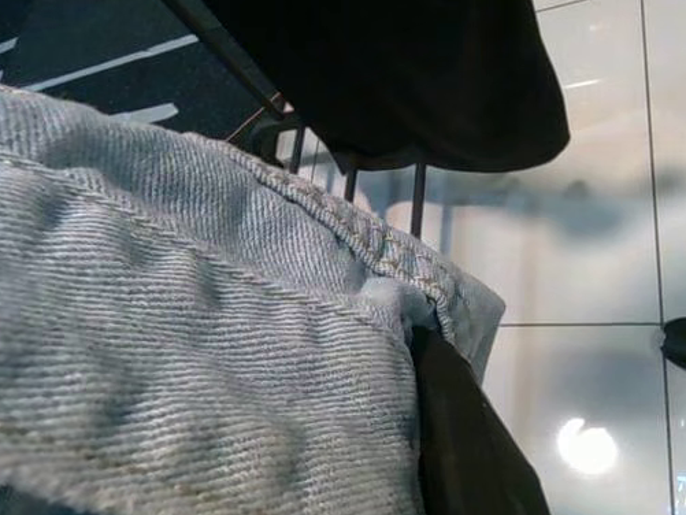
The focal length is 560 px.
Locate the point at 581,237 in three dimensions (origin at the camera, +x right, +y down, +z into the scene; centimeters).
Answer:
(35.5, -2.9, 81.4)

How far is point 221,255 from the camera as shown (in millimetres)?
90

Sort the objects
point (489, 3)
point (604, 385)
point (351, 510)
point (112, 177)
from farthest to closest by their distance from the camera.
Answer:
point (604, 385) > point (489, 3) > point (112, 177) > point (351, 510)

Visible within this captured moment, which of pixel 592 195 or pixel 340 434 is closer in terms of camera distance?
pixel 340 434

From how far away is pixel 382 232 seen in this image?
0.388 feet

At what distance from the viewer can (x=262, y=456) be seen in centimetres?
6.1

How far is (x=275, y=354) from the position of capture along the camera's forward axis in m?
0.076

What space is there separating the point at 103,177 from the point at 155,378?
39 millimetres

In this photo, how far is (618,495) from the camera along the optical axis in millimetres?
656

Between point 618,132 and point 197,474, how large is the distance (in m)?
0.947

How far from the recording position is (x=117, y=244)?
76mm

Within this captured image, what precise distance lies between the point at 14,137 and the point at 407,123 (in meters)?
0.655

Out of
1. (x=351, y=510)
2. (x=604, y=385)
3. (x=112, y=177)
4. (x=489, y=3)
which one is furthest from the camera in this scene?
(x=604, y=385)

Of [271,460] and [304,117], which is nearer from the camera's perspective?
[271,460]

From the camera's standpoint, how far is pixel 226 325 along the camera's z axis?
0.077m

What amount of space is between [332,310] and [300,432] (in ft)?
0.084

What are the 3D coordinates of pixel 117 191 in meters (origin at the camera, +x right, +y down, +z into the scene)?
(-0.035, -0.010, 0.087)

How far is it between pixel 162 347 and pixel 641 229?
0.847 meters

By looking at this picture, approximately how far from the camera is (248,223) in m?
0.104

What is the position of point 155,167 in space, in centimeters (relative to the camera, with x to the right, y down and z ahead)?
(-3.3, -1.6, 9.8)

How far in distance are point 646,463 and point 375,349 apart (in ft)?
2.387

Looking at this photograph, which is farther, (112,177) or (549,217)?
(549,217)

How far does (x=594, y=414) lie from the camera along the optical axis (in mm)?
705
